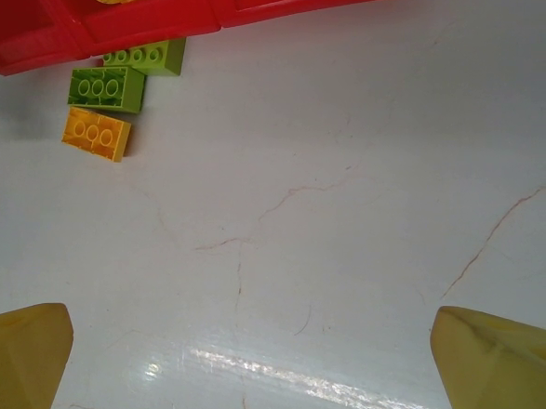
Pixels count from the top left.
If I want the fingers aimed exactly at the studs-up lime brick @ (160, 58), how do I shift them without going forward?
65 mm to the left, 41 mm up
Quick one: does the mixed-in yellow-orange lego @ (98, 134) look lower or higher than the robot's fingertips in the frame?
Higher
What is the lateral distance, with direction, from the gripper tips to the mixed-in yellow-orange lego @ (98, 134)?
119 mm to the left
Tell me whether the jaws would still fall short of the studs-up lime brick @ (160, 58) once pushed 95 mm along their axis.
Yep
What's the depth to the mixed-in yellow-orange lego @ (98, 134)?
About 284 mm
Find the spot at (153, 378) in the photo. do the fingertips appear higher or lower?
Higher
